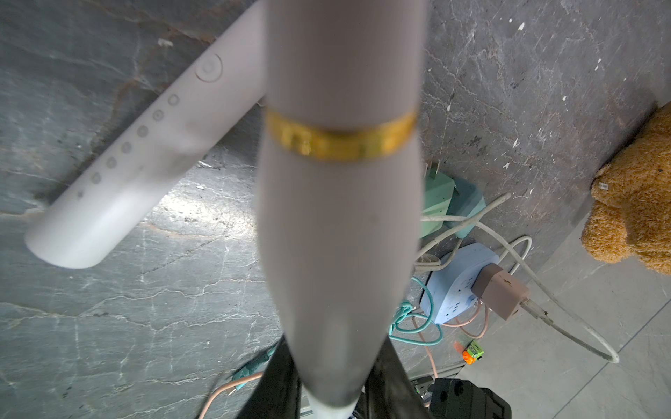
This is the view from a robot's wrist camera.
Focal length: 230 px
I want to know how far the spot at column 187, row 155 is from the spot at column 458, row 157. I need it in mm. 209 mm.
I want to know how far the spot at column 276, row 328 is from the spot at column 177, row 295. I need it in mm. 88 mm.
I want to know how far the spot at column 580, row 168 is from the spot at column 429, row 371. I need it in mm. 465 mm.
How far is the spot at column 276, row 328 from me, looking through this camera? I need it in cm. 20.1 cm.
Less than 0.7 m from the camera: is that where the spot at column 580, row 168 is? Yes.
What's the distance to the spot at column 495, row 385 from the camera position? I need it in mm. 619 mm.
